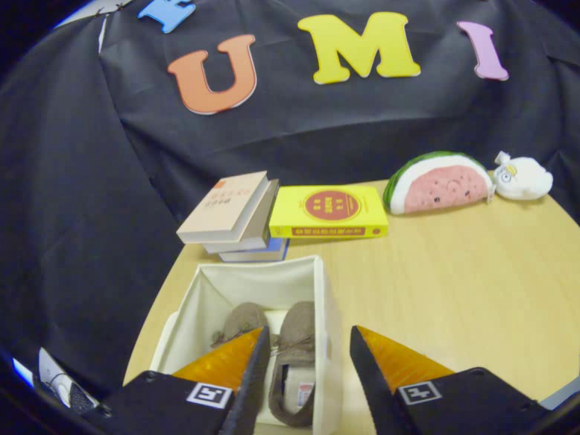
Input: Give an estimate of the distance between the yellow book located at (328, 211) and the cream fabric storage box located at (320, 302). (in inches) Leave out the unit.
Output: 13.1
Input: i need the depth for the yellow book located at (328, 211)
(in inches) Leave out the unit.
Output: 21.5
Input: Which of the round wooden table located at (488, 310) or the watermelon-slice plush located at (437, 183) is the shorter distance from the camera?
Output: round wooden table
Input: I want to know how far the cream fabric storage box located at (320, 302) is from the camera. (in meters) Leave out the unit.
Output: 0.241
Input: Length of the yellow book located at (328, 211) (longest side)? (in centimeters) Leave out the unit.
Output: 26.2
